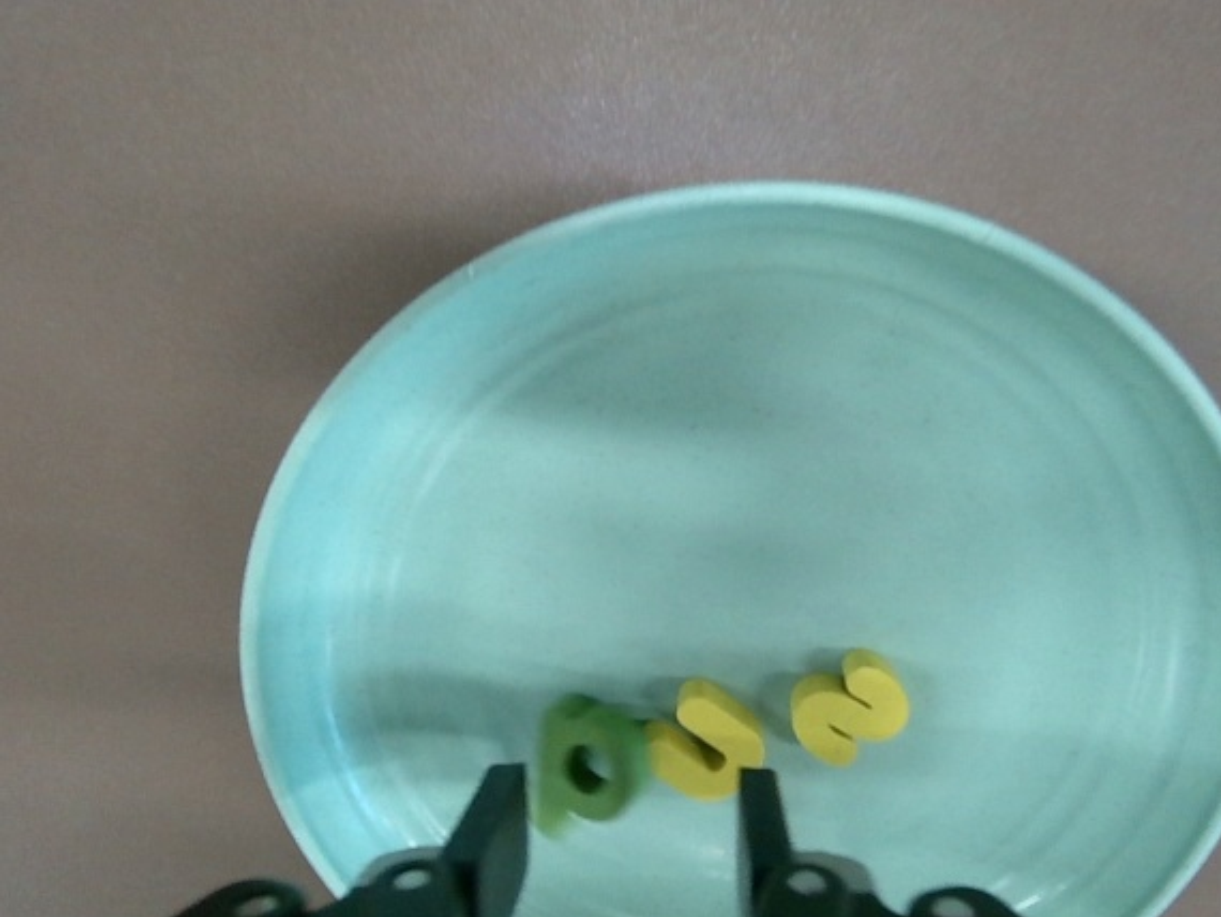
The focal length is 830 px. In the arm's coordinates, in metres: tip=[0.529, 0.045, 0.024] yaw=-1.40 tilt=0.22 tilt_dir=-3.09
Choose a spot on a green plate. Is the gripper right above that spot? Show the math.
Green plate: at (902, 472)
Spot straight below the gripper: (642, 760)
Gap right in the picture ≈ 0.054 m
Gap up in the picture ≈ 0.064 m
Picture right, in the arm's axes = (cos(yaw), sin(yaw)) = (cos(-1.40), sin(-1.40)) = (0.170, -0.985)
Picture up, in the arm's axes = (-sin(yaw), cos(yaw)) = (0.985, 0.170)
Move = gap right × picture right + gap up × picture up = 0.054 × (0.170, -0.985) + 0.064 × (0.985, 0.170) = (0.072, -0.042) m
Goal = tip + move = (0.529, 0.045) + (0.072, -0.042) = (0.601, 0.003) m
Distance to move = √(0.072² + (-0.042)²) = 0.083 m
Lined up (within 0.02 m)? 0.083 ≥ 0.02, so no
